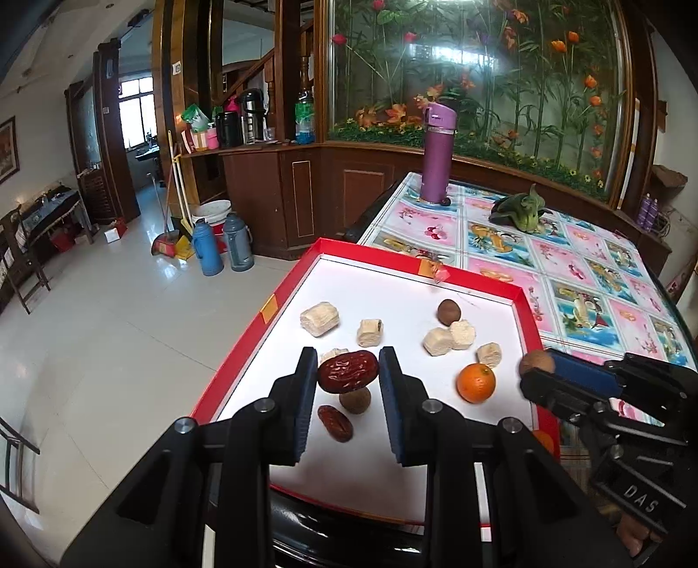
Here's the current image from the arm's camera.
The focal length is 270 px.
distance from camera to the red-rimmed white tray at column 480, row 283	29 cm.
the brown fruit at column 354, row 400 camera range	17 cm.
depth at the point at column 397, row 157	124 cm.
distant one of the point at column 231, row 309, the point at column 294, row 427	The point at column 231, row 309.
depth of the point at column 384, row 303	28 cm.
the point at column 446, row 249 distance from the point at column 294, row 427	38 cm.
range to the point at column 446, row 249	39 cm.
